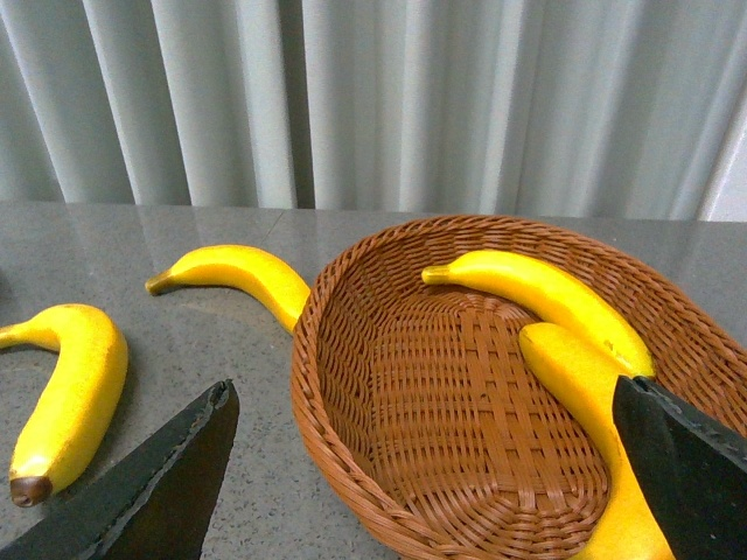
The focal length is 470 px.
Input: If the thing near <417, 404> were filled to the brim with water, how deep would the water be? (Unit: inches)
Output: 2.2
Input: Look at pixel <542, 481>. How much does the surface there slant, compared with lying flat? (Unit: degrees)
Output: 3
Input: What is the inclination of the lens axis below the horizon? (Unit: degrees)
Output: 29
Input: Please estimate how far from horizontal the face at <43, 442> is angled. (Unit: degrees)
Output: 11
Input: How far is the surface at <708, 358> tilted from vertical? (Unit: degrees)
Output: 18
